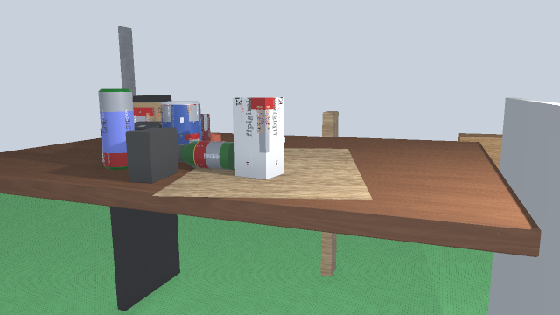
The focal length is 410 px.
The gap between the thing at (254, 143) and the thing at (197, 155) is 27 millimeters.
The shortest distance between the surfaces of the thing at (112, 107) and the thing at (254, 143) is 198 millimeters.
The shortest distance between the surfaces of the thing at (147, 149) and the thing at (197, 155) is 25 millimeters.
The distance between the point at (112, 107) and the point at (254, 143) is 253 millimeters.
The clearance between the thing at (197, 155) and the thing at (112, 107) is 71 millimeters.
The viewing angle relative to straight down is 81°.
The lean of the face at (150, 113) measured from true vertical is 0°.
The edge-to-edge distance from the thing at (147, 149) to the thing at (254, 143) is 99 millimeters.
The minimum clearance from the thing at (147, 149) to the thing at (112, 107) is 62 millimeters.
